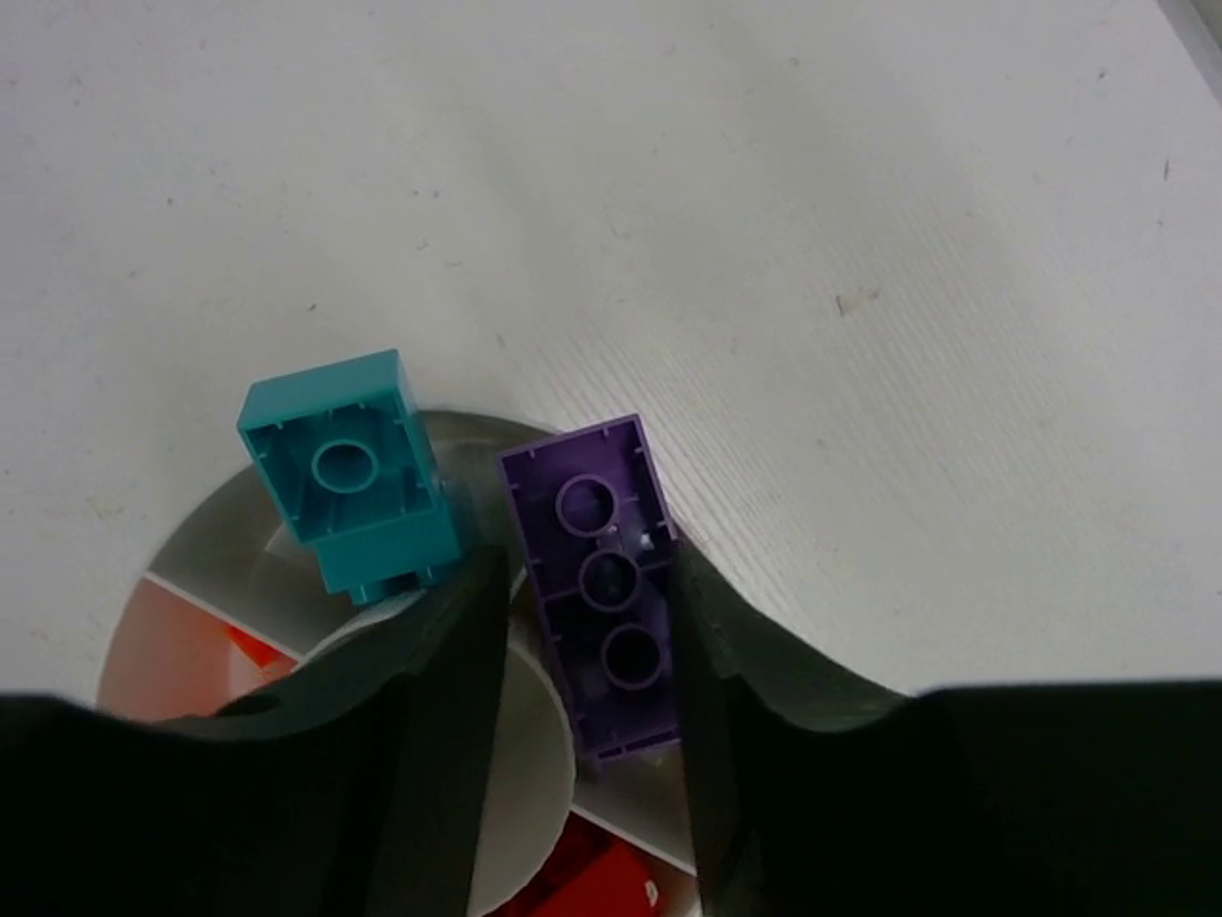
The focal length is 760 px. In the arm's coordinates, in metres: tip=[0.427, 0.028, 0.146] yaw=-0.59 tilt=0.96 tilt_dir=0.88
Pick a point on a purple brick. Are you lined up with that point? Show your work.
Purple brick: at (596, 583)
Spot straight below the gripper: (588, 561)
Gap right in the image ≈ 0.002 m
Gap up in the image ≈ -0.005 m
Image right, in the arm's axes = (cos(yaw), sin(yaw)) = (cos(-0.59), sin(-0.59)) = (0.831, -0.556)
Image up, in the arm's axes = (-sin(yaw), cos(yaw)) = (0.556, 0.831)
Move = gap right × image right + gap up × image up = 0.002 × (0.831, -0.556) + (-0.005) × (0.556, 0.831) = (-0.001, -0.005) m
New position = tip + move = (0.427, 0.028) + (-0.001, -0.005) = (0.426, 0.023) m
Length of the move = √((-0.001)² + (-0.005)²) = 0.005 m
Lined up (within 0.02 m)? 0.005 < 0.02, so yes
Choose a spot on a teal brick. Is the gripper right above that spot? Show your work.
Teal brick: at (354, 478)
Spot straight below the gripper: (588, 561)
Gap right in the image ≈ -0.046 m
Gap up in the image ≈ 0.017 m
Image right, in the arm's axes = (cos(yaw), sin(yaw)) = (cos(-0.59), sin(-0.59)) = (0.831, -0.556)
Image up, in the arm's axes = (-sin(yaw), cos(yaw)) = (0.556, 0.831)
Move = gap right × image right + gap up × image up = -0.046 × (0.831, -0.556) + 0.017 × (0.556, 0.831) = (-0.029, 0.040) m
New position = tip + move = (0.427, 0.028) + (-0.029, 0.040) = (0.398, 0.068) m
Length of the move = √((-0.029)² + 0.040²) = 0.049 m
Lined up (within 0.02 m)? 0.049 ≥ 0.02, so no
